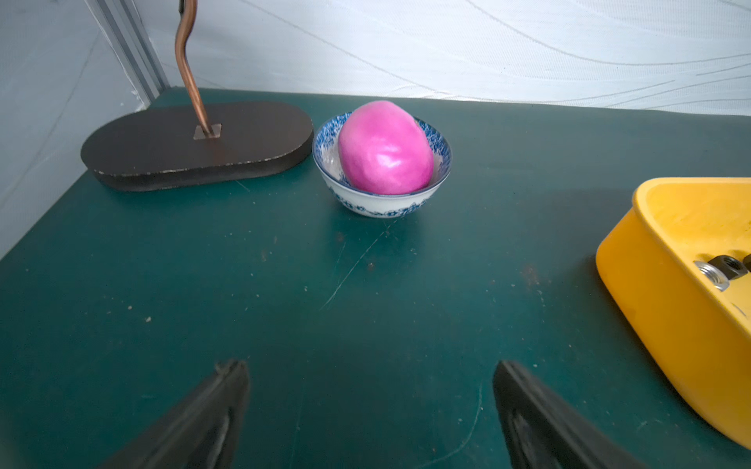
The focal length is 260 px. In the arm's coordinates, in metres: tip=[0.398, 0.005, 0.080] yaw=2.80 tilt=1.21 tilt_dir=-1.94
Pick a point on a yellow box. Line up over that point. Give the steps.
Yellow box: at (669, 284)
Where the gripper would land: (363, 412)
Error right in the image ≈ 0.180 m
Error up in the image ≈ 0.054 m
Image right, in the arm's axes = (cos(yaw), sin(yaw)) = (cos(2.80), sin(2.80)) = (-0.942, 0.335)
Image up, in the arm's axes = (-sin(yaw), cos(yaw)) = (-0.335, -0.942)
Move = error right × image right + error up × image up = 0.180 × (-0.942, 0.335) + 0.054 × (-0.335, -0.942) = (-0.188, 0.009) m
New position = tip + move = (0.398, 0.005) + (-0.188, 0.009) = (0.210, 0.014) m
Length of the move = √((-0.188)² + 0.009²) = 0.188 m
Lined up before the move (within 0.02 m)? 0.188 ≥ 0.02, so no
